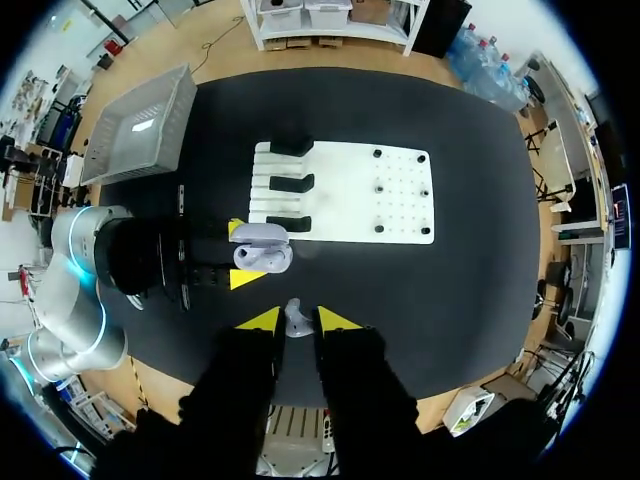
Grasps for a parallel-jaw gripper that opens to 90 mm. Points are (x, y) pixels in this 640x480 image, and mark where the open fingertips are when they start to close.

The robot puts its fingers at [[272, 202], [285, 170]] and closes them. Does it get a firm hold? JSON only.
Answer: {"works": true}

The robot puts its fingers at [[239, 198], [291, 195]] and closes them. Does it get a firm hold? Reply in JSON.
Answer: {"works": false, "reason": "finger_hits_object"}

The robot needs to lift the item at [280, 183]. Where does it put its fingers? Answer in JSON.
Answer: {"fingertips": [[292, 200], [294, 173]]}

